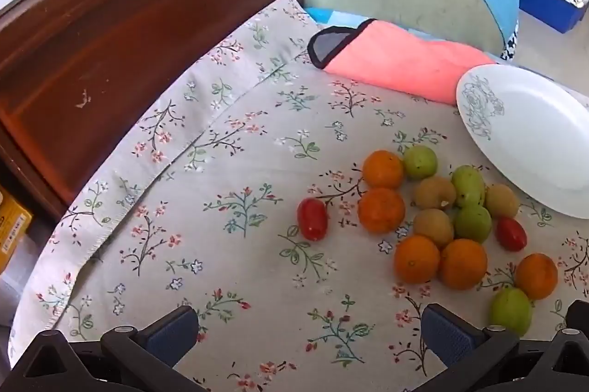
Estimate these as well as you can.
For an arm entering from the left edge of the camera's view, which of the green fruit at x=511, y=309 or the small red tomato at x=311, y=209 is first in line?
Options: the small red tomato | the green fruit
the small red tomato
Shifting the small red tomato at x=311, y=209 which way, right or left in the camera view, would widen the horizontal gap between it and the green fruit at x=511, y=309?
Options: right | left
left
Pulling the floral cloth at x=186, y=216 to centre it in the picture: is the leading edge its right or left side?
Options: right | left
right
